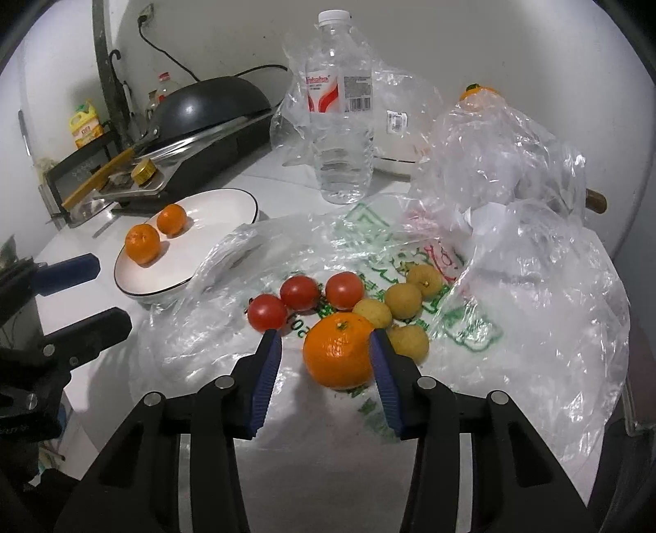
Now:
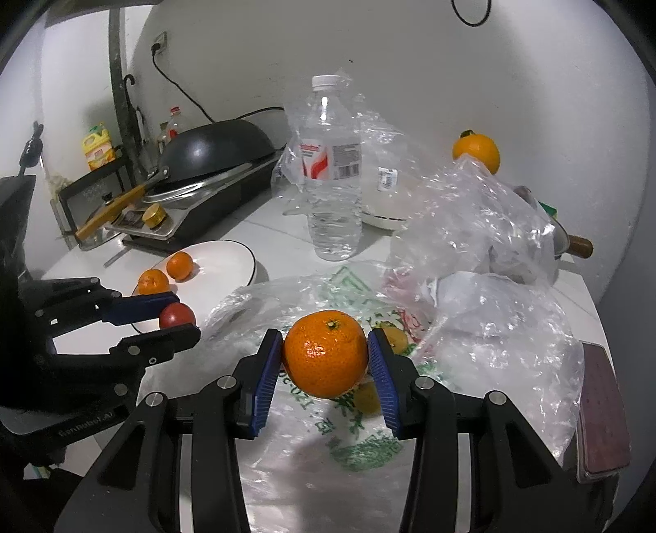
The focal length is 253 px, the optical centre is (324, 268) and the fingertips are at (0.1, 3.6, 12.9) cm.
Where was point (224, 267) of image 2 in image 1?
[221, 216]
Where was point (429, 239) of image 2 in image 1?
[456, 167]
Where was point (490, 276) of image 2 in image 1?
[528, 205]
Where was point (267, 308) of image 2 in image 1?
[274, 252]
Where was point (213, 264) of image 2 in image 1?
[209, 215]
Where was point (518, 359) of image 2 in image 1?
[564, 296]
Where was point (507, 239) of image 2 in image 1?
[543, 163]
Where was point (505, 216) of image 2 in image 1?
[537, 141]
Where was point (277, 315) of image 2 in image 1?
[287, 259]
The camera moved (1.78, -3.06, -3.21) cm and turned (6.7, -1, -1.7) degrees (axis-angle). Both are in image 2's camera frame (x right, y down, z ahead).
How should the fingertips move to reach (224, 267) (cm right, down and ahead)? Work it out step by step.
Match in image 1: (221, 216)
Lens distortion: too large to triangulate
Depth by eye ≈ 32.0 cm
Right of the camera ≈ -13.4 cm
Down from the camera ≈ -0.1 cm
Offset = (right, down, depth) - fingertips = (-13.4, -0.1, 32.0) - (0.1, 3.6, 12.9) = (-13.5, -3.7, 19.1) cm
Between the fingers? no
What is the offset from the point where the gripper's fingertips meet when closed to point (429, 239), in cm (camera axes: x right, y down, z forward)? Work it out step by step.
Match in image 1: (456, 167)
Lens distortion: too large to triangulate
Depth by eye ≈ 21.0 cm
Right of the camera ≈ 9.3 cm
Down from the camera ≈ -2.6 cm
Offset = (right, down, depth) - fingertips = (9.3, -2.6, 21.0) - (0.1, 3.6, 12.9) = (9.2, -6.2, 8.1) cm
Between the fingers? no
